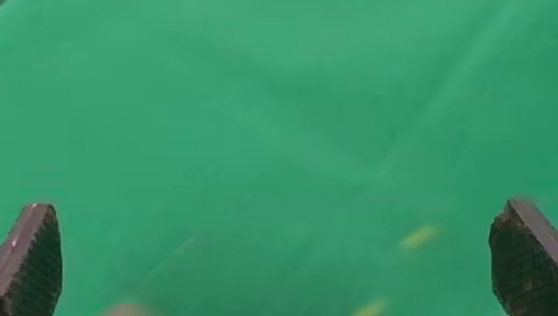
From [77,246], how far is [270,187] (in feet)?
0.457

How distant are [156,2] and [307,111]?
146 millimetres

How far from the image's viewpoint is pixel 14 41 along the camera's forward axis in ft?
1.667

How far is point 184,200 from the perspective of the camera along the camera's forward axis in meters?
0.468

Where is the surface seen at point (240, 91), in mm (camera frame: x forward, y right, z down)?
(498, -29, -49)

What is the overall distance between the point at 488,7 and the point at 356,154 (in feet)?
0.524

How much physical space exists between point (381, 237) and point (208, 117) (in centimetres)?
14.9

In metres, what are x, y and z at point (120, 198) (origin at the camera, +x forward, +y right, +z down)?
(0.468, -0.111, 0.029)

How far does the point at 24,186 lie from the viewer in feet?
1.541

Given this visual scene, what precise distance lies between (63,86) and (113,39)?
5.2cm

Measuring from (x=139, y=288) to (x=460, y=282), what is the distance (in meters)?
0.212

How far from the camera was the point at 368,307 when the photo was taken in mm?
446

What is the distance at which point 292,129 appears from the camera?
48.9 centimetres

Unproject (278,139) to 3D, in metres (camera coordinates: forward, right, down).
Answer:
(0.486, -0.002, -0.013)

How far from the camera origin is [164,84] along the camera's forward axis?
0.499 metres

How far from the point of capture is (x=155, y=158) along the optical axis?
18.85 inches

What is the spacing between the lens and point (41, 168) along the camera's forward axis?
474mm

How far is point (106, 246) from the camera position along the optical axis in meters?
0.456
